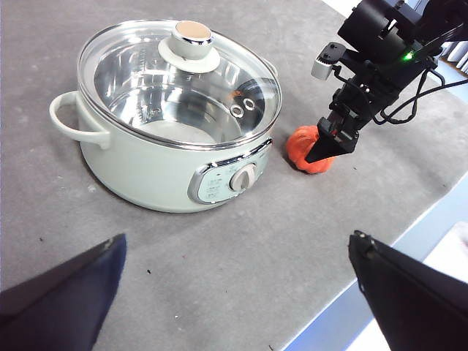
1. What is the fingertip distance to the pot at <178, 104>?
Straight-line range from the fingertips to the pot at <178, 104>: 0.412 m.
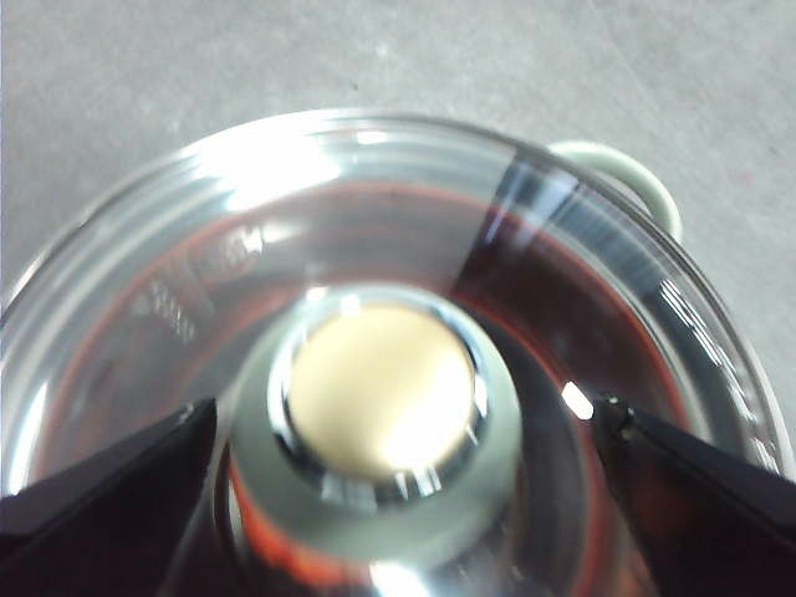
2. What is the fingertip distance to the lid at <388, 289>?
Straight-line range from the fingertips to the lid at <388, 289>: 0.030 m.
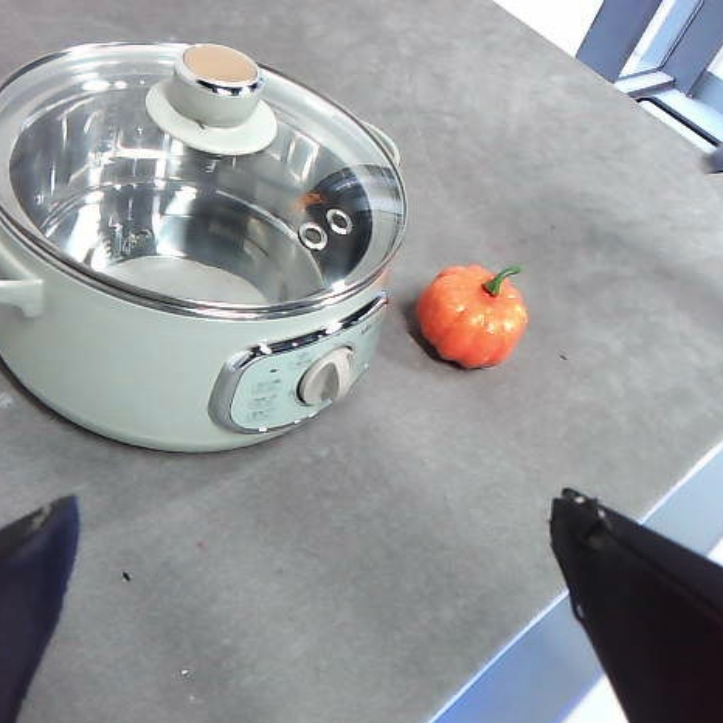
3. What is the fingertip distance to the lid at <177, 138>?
Straight-line range from the fingertips to the lid at <177, 138>: 0.284 m.
